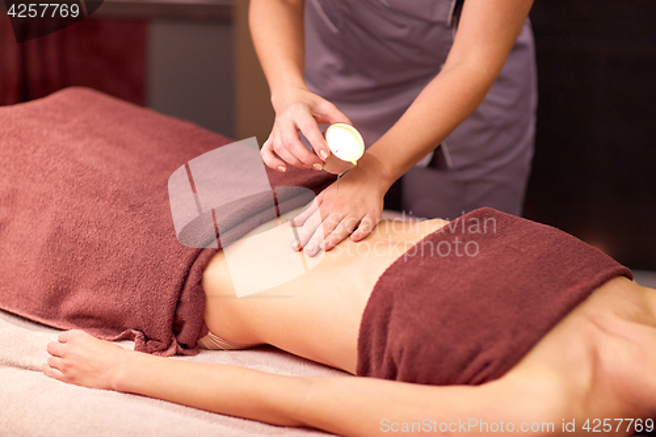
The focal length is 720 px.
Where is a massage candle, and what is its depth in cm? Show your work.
Pixel: (343, 147)
Edge pixels: (339, 173), (347, 125)
Apparent size = sqrt((347 - 339)^2 + (173 - 125)^2) = 49 px
True size ≈ 6.5 cm
Depth = focal length * true size / apparent size = 720 * 6.5 / 49 = 95.5 cm
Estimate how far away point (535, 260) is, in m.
0.912
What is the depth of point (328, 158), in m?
0.958
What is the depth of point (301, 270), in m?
0.973
